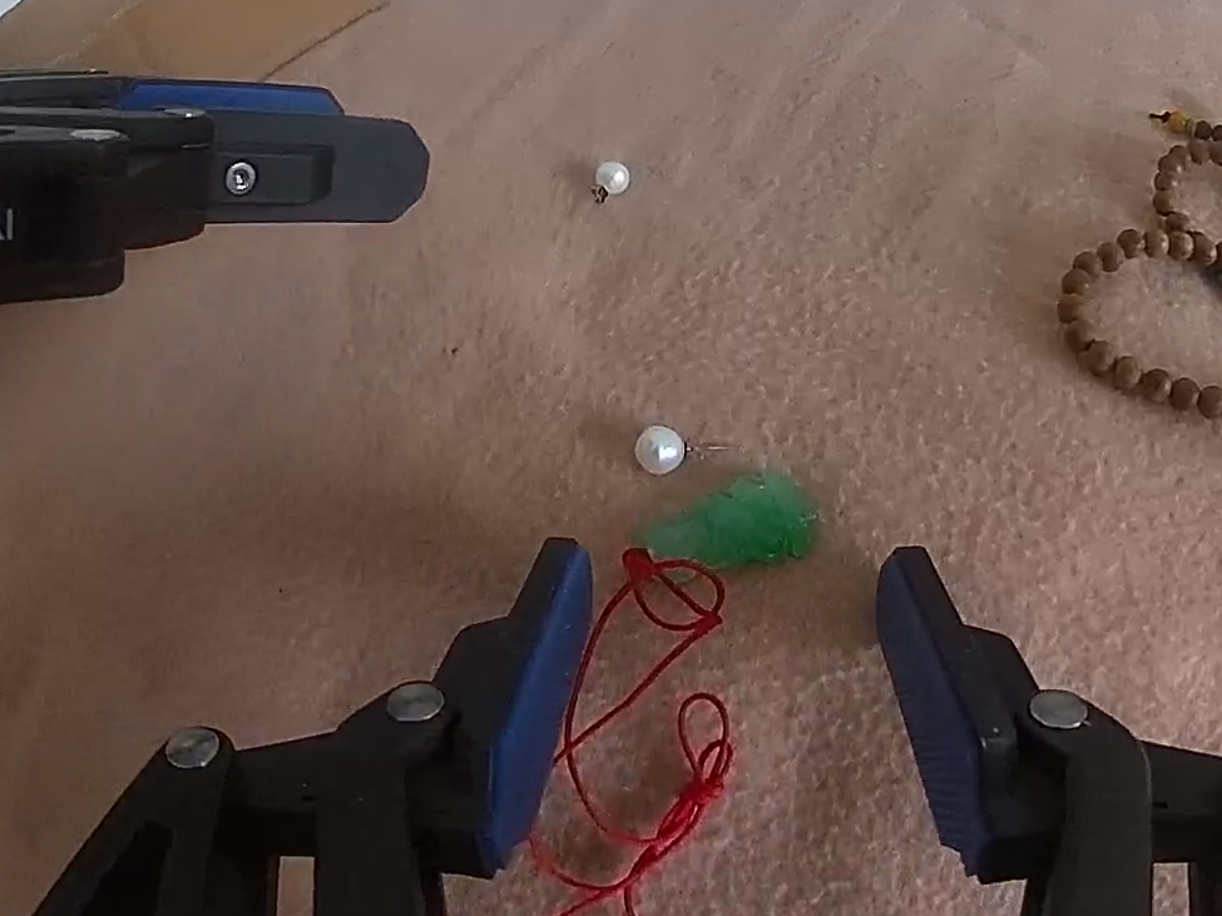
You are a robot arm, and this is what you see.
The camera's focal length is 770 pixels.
### Tell me how wide the green pendant is. A rough figure will do. Write numbers in words.
fifteen millimetres

### Could you tell me how long the green pendant is in the real world? A rough figure will do. Write numbers in words.
thirty-two millimetres

